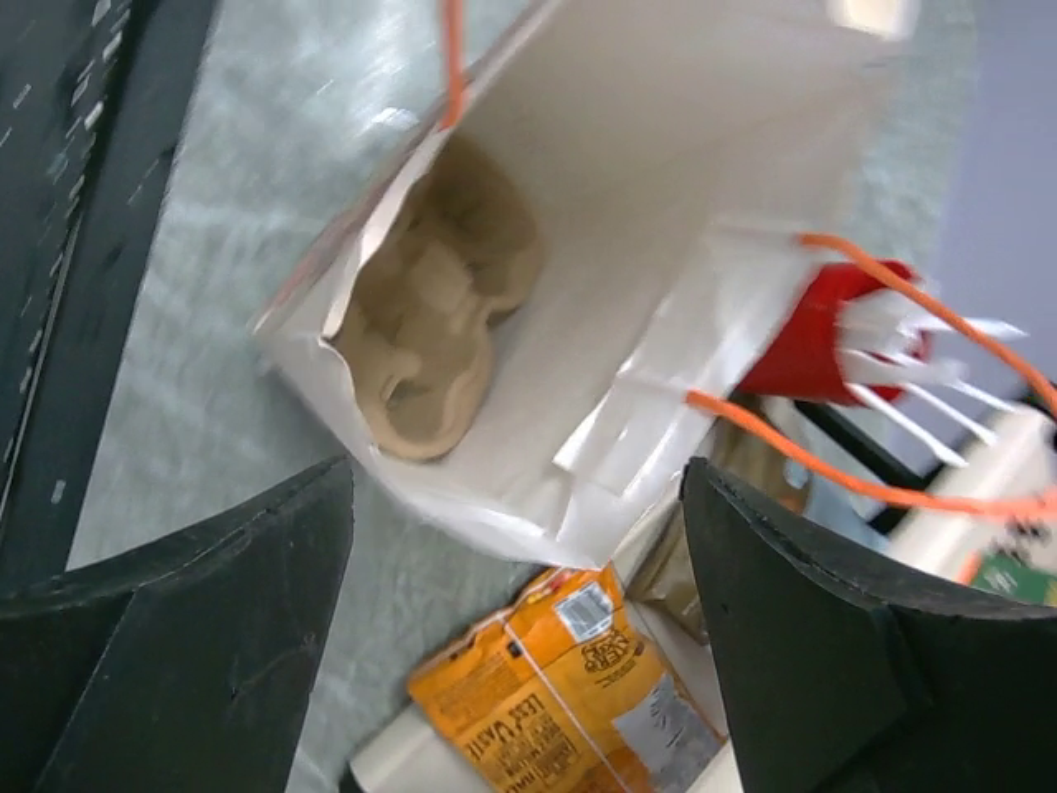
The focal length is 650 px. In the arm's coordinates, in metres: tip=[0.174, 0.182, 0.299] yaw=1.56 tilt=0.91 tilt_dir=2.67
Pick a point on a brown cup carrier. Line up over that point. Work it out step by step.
Brown cup carrier: pixel (456, 263)
Where the gripper would land: (301, 384)
Offset right in the image: about 0.075 m
Offset up in the image: about 0.071 m
Image right, in the arm's axes = (cos(yaw), sin(yaw)) = (cos(1.56), sin(1.56)) = (0.011, 1.000)
Image up, in the arm's axes = (-sin(yaw), cos(yaw)) = (-1.000, 0.011)
Move = offset right * image right + offset up * image up = 0.075 * (0.011, 1.000) + 0.071 * (-1.000, 0.011) = (-0.070, 0.076) m
New position = tip + move = (0.174, 0.182) + (-0.070, 0.076) = (0.104, 0.258) m
Length of the move = sqrt((-0.070)^2 + 0.076^2) = 0.103 m
Lined up to begin with (within 0.02 m)? 0.103 >= 0.02, so no
